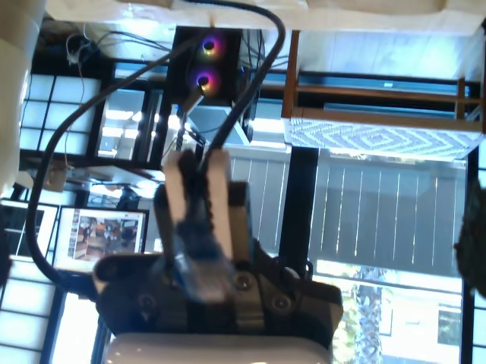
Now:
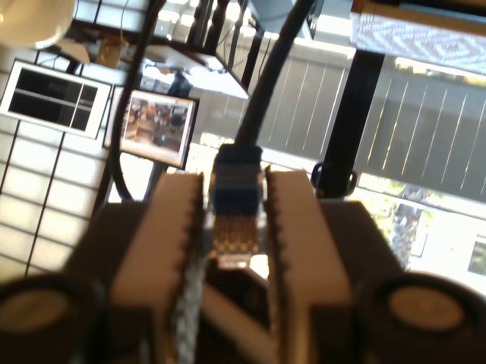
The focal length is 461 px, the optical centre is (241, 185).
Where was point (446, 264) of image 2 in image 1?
[414, 341]
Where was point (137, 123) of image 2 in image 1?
[87, 241]
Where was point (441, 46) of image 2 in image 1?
[366, 138]
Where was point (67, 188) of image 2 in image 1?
[16, 319]
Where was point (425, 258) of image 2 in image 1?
[395, 336]
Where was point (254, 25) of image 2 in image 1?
[194, 136]
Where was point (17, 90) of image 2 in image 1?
out of view
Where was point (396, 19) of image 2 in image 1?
[322, 119]
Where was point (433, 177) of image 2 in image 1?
[385, 254]
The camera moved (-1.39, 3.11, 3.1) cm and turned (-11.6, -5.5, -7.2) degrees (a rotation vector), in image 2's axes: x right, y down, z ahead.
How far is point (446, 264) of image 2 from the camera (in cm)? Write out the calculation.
Same point in image 1: (414, 341)
Lens distortion: small
With the camera's turn undone = (414, 341) rotated by (11.6, 5.5, 7.2) degrees = (441, 269)
Shift in x = 441 - 446 = -5 px, too small to triangulate
Depth by eye ≈ 291.2 cm
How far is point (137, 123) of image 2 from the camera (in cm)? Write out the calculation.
Same point in image 1: (87, 241)
Lens distortion: small
With the camera's turn undone = (87, 241) rotated by (11.6, 5.5, 7.2) degrees = (135, 131)
Shift in y = 131 - 123 = 8 px, too small to triangulate
Depth by eye ≈ 206.3 cm
